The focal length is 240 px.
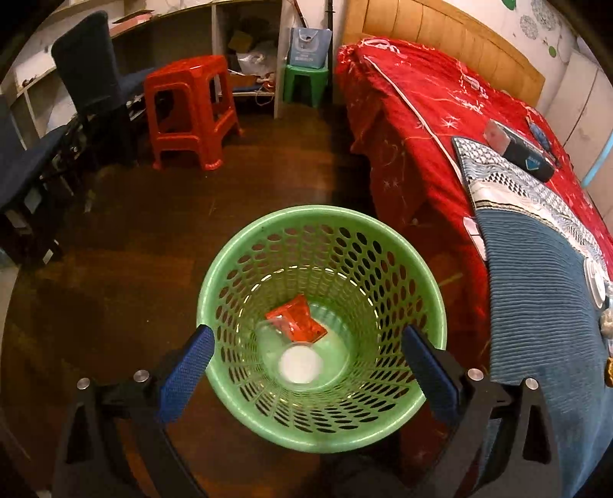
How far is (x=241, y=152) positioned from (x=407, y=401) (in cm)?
108.4

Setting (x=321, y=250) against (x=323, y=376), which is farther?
(x=323, y=376)

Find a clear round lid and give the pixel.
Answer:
(301, 363)

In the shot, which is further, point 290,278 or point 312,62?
point 312,62

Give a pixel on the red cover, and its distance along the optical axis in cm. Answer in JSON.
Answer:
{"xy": [433, 126], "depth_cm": 34.4}

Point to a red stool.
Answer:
[188,111]

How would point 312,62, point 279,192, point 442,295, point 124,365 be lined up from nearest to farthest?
point 442,295 → point 124,365 → point 279,192 → point 312,62

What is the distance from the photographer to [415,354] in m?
0.091

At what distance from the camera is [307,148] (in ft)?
3.418

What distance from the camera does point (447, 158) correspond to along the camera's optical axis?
0.291m

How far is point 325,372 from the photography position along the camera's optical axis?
404 millimetres

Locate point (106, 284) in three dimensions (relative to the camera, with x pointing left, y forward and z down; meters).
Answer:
(0.685, 0.594, 0.081)

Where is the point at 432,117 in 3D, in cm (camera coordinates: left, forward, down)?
(-25.5, 36.1, -28.8)

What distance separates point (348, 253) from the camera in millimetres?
342

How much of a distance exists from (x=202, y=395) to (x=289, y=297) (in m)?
0.365

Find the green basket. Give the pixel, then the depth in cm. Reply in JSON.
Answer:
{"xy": [215, 290], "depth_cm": 22.5}

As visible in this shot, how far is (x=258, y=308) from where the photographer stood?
39.5 centimetres

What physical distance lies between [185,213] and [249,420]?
78.0 cm

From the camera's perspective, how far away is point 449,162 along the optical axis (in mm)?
286

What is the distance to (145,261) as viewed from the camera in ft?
2.160

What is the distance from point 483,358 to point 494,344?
2.0 centimetres

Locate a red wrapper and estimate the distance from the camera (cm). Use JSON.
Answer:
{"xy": [297, 320], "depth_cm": 42.3}

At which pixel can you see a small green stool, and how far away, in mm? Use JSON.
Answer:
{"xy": [317, 77], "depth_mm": 1132}
